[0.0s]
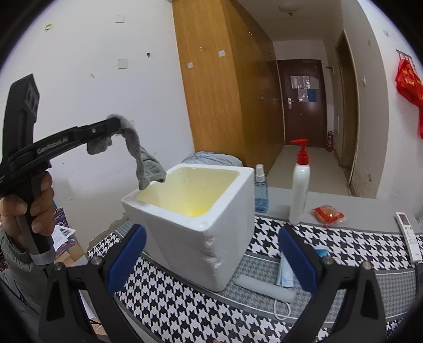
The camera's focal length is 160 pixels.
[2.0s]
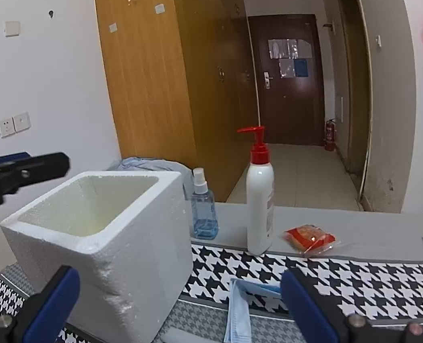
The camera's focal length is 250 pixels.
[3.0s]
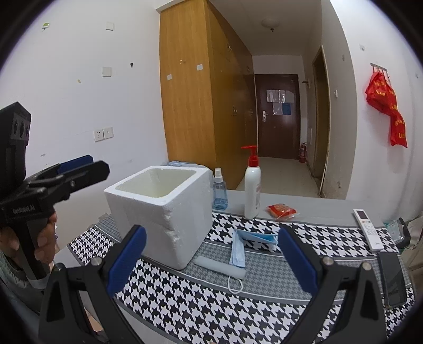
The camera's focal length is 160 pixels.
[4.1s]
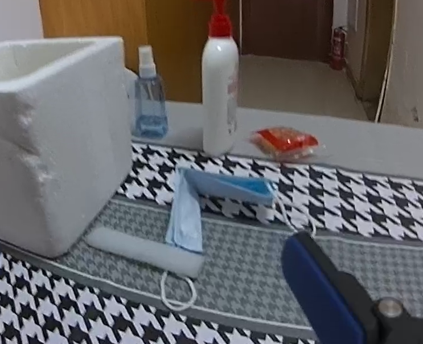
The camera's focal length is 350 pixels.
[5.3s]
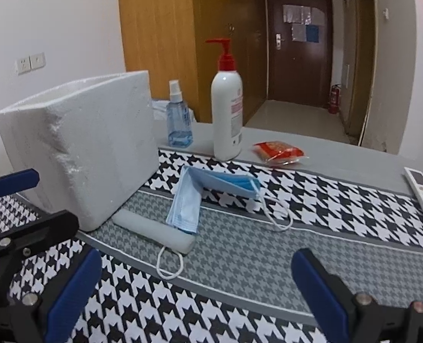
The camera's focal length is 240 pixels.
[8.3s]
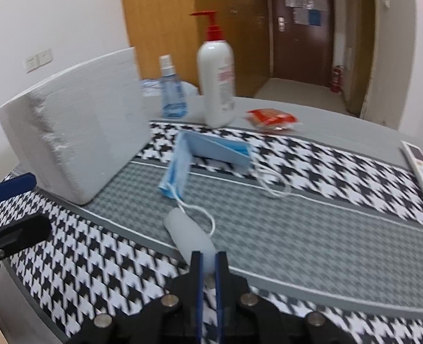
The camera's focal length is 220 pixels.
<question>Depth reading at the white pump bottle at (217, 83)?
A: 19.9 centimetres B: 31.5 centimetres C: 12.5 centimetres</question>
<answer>B</answer>
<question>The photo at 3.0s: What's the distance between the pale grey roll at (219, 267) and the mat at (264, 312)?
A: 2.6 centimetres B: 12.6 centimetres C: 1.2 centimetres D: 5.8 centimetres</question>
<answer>B</answer>
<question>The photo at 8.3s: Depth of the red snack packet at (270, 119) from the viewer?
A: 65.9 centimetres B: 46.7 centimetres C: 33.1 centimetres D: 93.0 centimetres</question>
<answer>C</answer>
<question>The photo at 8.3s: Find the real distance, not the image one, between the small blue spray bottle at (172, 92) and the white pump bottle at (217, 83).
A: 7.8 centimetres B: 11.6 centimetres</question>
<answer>B</answer>
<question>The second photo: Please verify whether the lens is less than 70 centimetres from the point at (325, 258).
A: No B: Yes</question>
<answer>B</answer>
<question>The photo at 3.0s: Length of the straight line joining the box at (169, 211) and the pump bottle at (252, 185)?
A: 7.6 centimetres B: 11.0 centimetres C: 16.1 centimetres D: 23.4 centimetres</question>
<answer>D</answer>
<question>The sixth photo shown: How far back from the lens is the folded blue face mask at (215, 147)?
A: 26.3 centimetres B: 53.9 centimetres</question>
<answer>A</answer>
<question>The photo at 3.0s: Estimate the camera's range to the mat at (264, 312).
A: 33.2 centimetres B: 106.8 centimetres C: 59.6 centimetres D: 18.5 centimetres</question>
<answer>D</answer>
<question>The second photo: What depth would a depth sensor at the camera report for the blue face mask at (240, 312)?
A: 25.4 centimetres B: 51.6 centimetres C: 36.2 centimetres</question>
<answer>A</answer>
